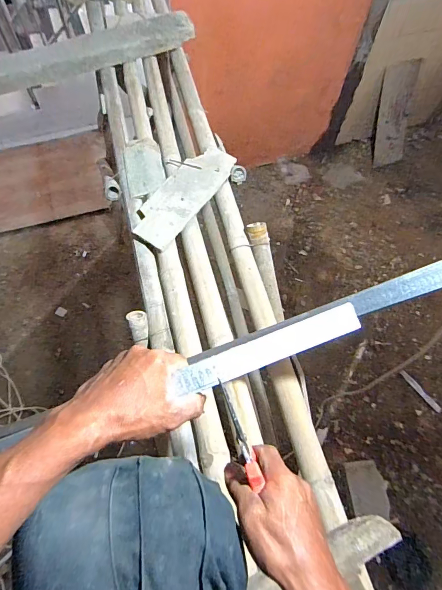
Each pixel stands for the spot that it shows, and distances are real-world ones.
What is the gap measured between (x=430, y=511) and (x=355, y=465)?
1.689 ft

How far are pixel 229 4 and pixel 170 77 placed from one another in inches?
49.51

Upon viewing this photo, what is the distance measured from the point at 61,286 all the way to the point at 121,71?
70.97 inches

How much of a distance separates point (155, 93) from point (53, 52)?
1.118 feet

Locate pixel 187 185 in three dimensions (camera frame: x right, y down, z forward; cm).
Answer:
(-9.0, -29.7, 98.0)

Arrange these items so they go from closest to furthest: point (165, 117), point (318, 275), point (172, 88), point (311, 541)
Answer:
point (311, 541) → point (165, 117) → point (172, 88) → point (318, 275)

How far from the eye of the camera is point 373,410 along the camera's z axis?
7.683 ft

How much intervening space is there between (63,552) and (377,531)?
0.54m

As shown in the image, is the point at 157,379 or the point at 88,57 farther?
the point at 88,57

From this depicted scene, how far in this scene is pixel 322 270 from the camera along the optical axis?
2814mm

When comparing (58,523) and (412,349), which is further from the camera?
(412,349)

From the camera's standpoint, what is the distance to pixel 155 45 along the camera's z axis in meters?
1.26

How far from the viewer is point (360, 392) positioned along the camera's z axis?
7.777 feet

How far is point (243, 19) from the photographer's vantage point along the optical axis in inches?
93.24

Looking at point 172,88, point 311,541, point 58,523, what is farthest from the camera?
point 172,88

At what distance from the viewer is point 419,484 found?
2.20m

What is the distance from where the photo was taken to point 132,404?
32.1 centimetres

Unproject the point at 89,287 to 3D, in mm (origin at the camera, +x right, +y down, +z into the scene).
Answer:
(-972, -56, 2684)

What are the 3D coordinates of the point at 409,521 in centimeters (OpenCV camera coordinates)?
(110.0, 131.9, 210.9)

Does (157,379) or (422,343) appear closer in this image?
(157,379)

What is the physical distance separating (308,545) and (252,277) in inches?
24.22

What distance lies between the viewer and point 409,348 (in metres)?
2.52

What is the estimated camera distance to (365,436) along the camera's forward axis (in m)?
2.30
